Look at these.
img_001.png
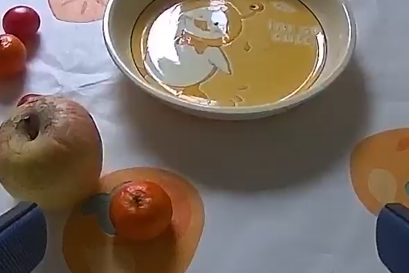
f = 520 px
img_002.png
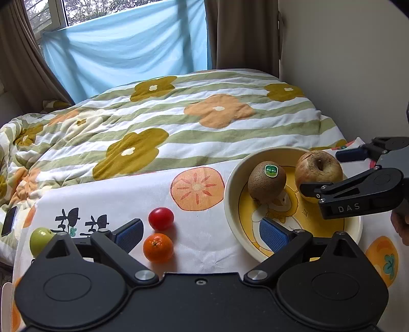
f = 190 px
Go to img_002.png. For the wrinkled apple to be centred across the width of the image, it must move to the left.
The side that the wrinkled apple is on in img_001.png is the left.
